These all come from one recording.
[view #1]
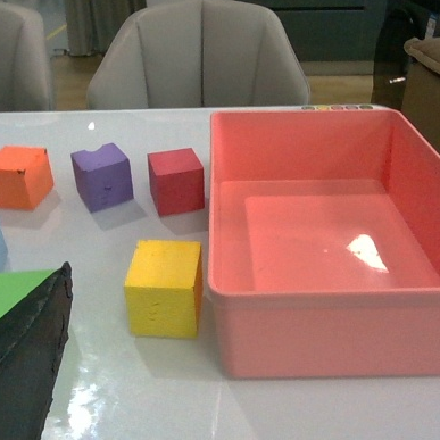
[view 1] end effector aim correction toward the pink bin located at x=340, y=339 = 0.094 m right / 0.208 m down
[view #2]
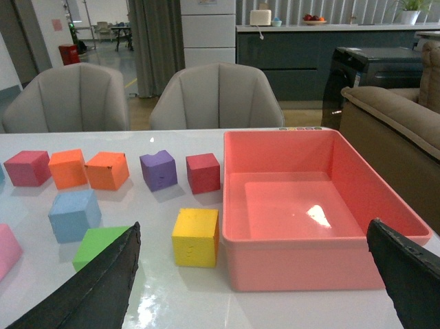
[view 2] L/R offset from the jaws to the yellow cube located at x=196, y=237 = 0.041 m left
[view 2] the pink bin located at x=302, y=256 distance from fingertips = 0.258 m
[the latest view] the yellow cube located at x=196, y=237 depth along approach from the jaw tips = 0.200 m
